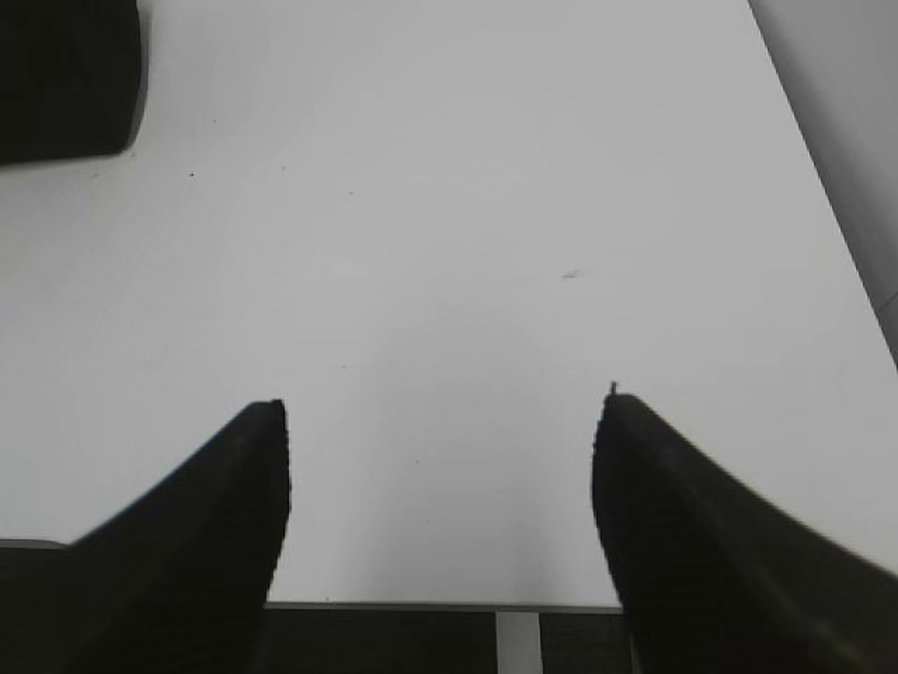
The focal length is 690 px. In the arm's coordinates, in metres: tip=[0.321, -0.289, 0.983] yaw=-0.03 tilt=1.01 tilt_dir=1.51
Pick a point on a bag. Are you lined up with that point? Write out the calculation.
Bag: at (70, 70)
Where the gripper would land if lowered vertically: (412, 635)
Offset right in the image ≈ -0.187 m
Offset up in the image ≈ 0.268 m
Image right, in the arm's axes = (cos(yaw), sin(yaw)) = (cos(-0.03), sin(-0.03)) = (1.000, -0.030)
Image up, in the arm's axes = (-sin(yaw), cos(yaw)) = (0.030, 1.000)
Move = offset right · image right + offset up · image up = -0.187 · (1.000, -0.030) + 0.268 · (0.030, 1.000) = (-0.179, 0.274) m
Target = tip + move = (0.321, -0.289) + (-0.179, 0.274) = (0.142, -0.015) m
Length of the move = √((-0.179)² + 0.274²) = 0.327 m
Lined up (within 0.02 m)? 0.327 ≥ 0.02, so no
